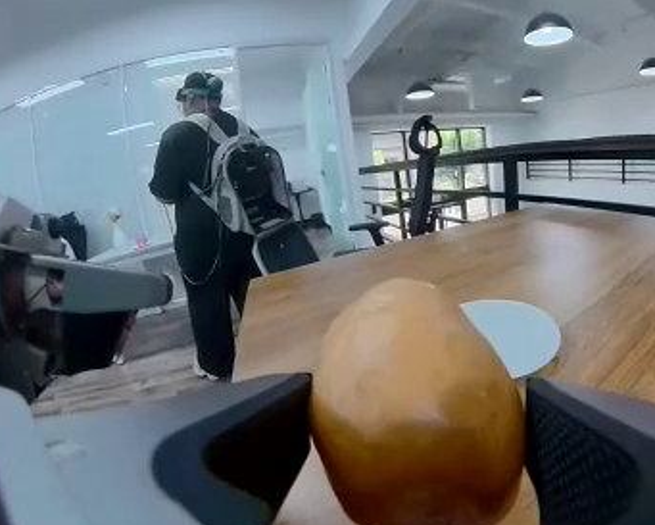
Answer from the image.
(1) Given the point at (525, 200) and the point at (390, 352), return the one closer to the camera.
Solution: The point at (390, 352)
(2) How far is the point at (300, 493) located from the point at (387, 268)?
Solution: Approx. 18.0 in
(3) Judging from the image, how far is the point at (536, 22) from the point at (525, 200)?
Solution: Approx. 85.9 in
